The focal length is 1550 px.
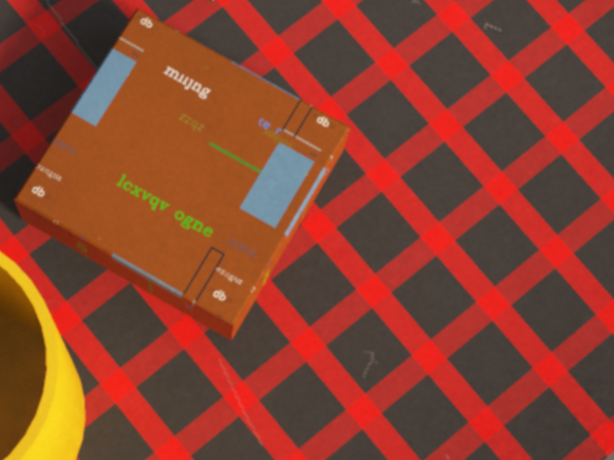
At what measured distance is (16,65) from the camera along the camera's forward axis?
0.543 meters

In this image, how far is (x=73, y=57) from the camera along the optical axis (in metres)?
0.546

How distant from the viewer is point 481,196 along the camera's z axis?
0.544 meters

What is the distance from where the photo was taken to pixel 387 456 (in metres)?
0.520

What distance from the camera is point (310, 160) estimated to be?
1.680ft

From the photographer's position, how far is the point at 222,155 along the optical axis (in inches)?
20.09
